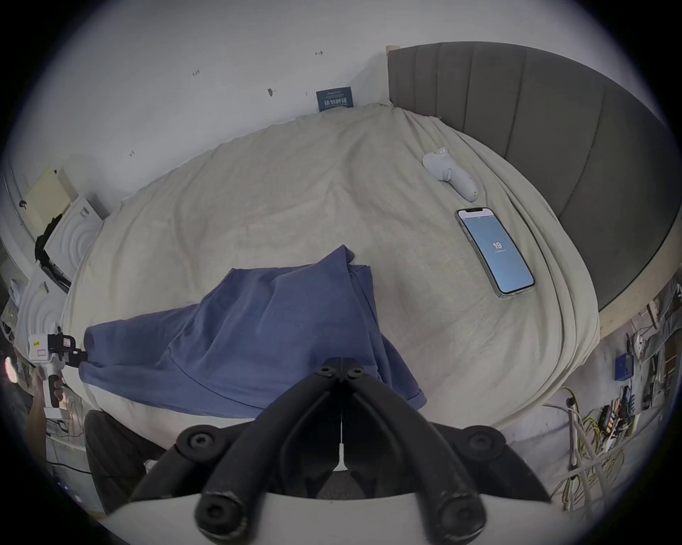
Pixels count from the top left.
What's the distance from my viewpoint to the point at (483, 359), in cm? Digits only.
15.4

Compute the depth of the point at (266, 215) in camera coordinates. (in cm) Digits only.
31.4

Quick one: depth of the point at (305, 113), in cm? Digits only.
82.3

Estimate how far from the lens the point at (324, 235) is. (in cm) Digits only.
27.0

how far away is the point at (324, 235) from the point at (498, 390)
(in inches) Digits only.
10.8

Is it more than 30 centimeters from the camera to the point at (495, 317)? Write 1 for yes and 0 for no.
0

